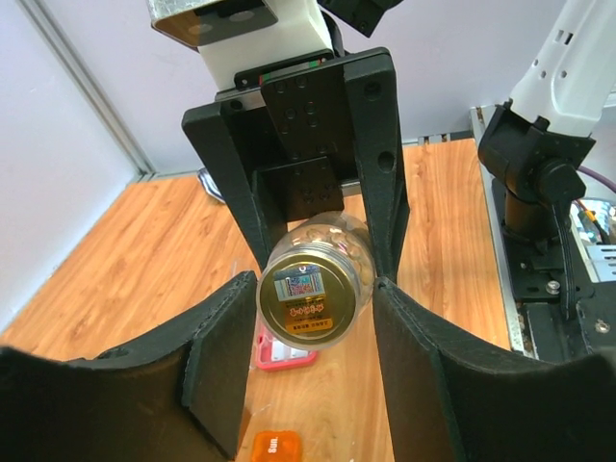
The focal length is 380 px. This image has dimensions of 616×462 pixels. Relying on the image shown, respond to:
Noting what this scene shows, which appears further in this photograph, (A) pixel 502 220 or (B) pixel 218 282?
(B) pixel 218 282

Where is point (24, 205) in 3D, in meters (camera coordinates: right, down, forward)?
(-0.503, -0.050, 0.646)

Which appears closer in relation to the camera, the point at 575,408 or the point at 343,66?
the point at 575,408

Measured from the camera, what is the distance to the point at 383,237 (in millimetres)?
181

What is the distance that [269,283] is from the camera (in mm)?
141

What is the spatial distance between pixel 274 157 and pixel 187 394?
0.516 ft

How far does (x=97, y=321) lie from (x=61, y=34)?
22.04 inches

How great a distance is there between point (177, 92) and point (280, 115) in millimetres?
667

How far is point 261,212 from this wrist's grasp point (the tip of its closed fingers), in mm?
56

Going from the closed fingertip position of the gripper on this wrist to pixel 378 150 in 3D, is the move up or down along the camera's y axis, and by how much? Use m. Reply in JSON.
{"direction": "up", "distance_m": 0.057}

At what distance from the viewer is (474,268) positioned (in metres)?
0.42

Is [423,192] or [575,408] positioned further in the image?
[423,192]

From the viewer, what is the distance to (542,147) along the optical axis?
319mm

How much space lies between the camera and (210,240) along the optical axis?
1.954 ft

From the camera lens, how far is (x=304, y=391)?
1.223ft

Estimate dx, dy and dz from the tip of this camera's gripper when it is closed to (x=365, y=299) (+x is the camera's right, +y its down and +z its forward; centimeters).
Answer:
(2.2, 0.9, 0.8)

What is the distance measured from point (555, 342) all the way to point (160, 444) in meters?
0.38

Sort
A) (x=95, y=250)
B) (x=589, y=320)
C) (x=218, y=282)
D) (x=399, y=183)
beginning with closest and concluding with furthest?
(x=399, y=183) → (x=589, y=320) → (x=218, y=282) → (x=95, y=250)

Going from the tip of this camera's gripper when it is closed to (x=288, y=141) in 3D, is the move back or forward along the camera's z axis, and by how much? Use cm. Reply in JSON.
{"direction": "forward", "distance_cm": 4.4}

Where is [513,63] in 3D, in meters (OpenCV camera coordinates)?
(0.322, -0.276, 0.599)

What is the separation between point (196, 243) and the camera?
0.60m

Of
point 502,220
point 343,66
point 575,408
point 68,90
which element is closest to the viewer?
point 575,408

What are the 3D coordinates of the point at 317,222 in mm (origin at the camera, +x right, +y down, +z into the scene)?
(2, -6, 181)

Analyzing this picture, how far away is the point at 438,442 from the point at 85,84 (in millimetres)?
908

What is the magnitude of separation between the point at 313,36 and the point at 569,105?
249 mm

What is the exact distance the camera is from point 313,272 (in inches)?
5.42

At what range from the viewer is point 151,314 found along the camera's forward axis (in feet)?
1.68
